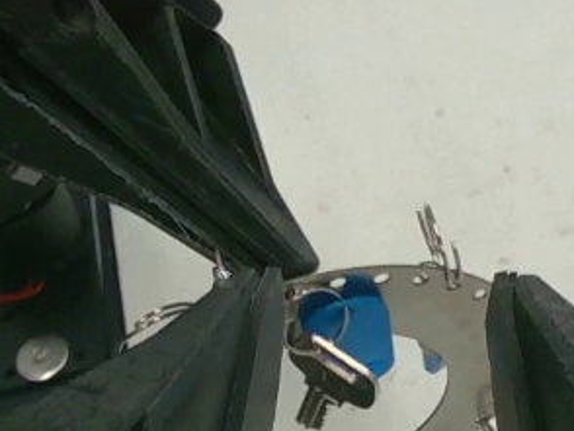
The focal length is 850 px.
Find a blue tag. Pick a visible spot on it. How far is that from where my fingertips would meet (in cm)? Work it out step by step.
Where the fingertips would meet: pixel (382, 287), depth: about 14.9 cm
Blue tag: pixel (362, 340), depth: about 20.4 cm
Ahead = object depth - fingertip depth = 20.4 - 14.9 = 5.5 cm
Right of the fingertips: about -0.6 cm
Down from the fingertips: about 2.0 cm
Distance = sqrt(ahead^2 + right^2 + down^2) = sqrt(5.5^2 + (-0.6)^2 + 2.0^2) = 5.9 cm
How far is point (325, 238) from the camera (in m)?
0.559
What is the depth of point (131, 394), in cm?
8.8
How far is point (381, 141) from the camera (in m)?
0.613
